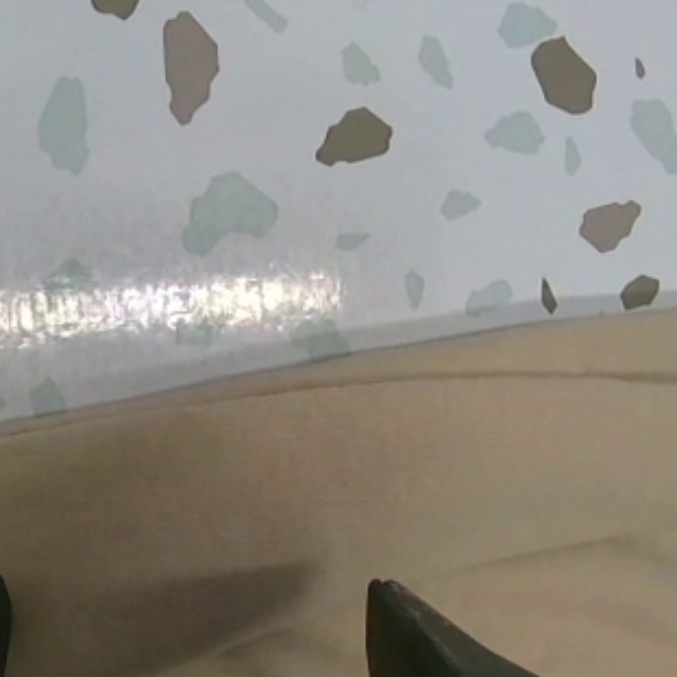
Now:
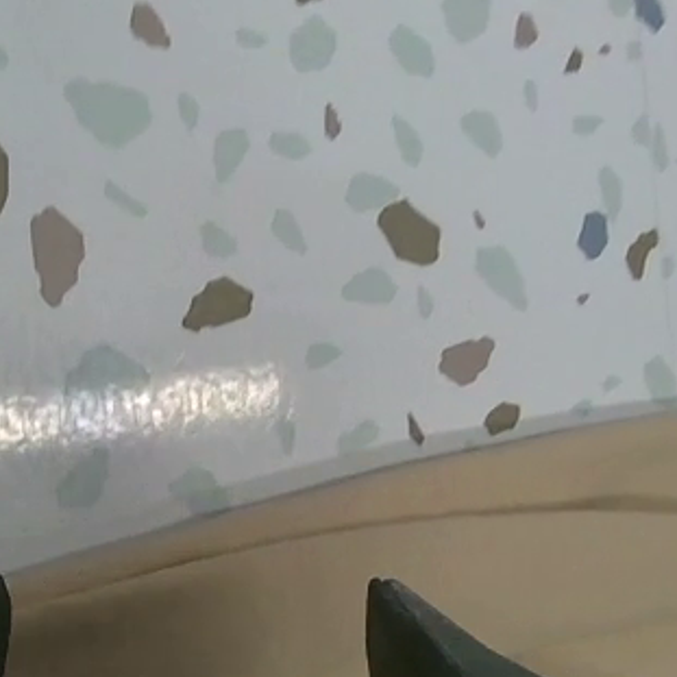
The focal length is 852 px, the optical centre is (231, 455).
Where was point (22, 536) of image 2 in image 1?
[138, 370]
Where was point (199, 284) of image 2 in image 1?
[336, 113]
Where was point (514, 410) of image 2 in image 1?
[653, 284]
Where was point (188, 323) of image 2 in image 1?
[322, 156]
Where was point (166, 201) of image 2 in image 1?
[308, 16]
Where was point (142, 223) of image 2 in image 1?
[281, 38]
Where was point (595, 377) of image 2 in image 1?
out of view
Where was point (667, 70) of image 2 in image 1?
out of view
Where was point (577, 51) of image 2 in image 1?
out of view
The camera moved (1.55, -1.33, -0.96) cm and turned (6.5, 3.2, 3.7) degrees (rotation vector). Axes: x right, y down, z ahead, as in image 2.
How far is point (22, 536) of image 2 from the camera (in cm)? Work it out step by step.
In image 1: (138, 370)
Lens distortion: small
Corrected for the turn = (138, 370) rotated by (-6.5, -3.2, -3.7) degrees = (88, 474)
Parallax in x = 88 - 22 = 66 px
Pixels from centre = 88 - 231 = -143 px
Depth = (focal length * move right - pixels from centre * move ahead) / parallax = (852 * 1.55 - (-143) * (-0.96)) / 66 = (1320.6 - 137.28) / 66 = 1183.32 / 66 = 17.9 cm
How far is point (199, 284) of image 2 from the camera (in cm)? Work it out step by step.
In image 1: (336, 113)
Lens distortion: small
Corrected for the turn = (336, 113) rotated by (-6.5, -3.2, -3.7) degrees = (267, 218)
Parallax in x = 267 - 199 = 68 px
Pixels from centre = 267 - 231 = 36 px
Depth = (focal length * move right - pixels from centre * move ahead) / parallax = (852 * 1.55 - 36 * (-0.96)) / 68 = (1320.6 - (-34.56)) / 68 = 1355.16 / 68 = 19.9 cm
